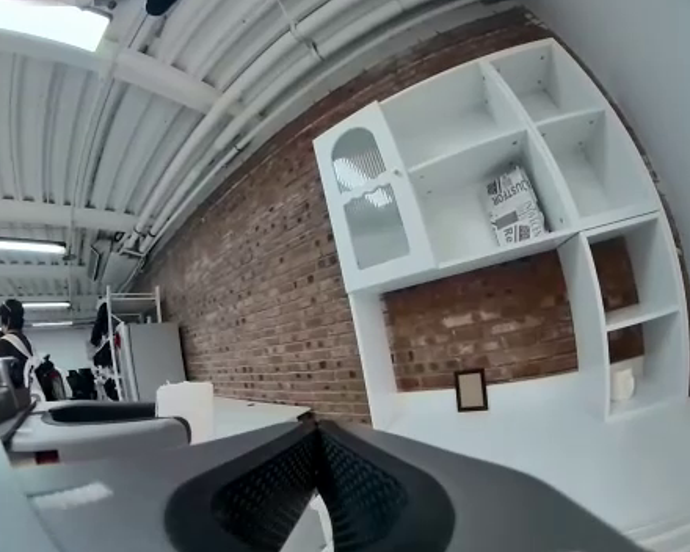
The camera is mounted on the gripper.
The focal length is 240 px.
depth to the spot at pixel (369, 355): 795 mm
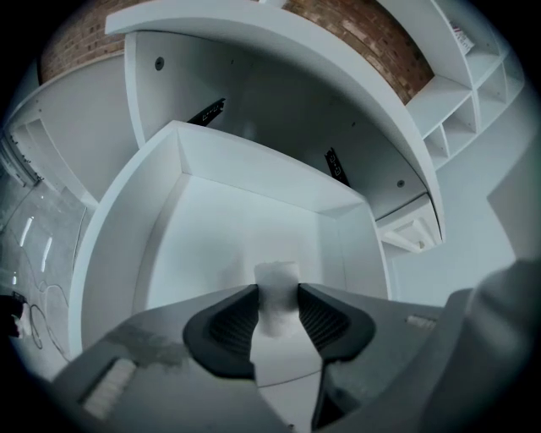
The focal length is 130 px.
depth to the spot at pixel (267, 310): 103 mm
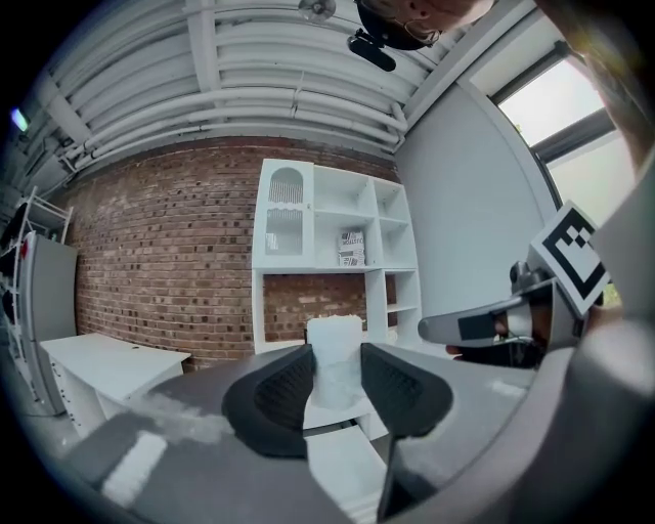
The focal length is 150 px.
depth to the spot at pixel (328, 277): 1097 mm
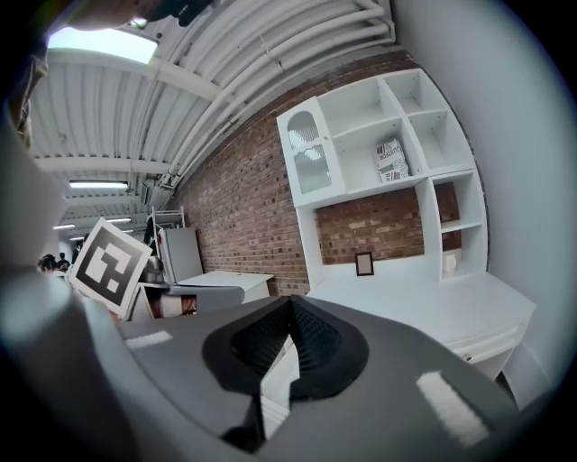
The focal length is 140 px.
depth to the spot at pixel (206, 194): 1900 mm
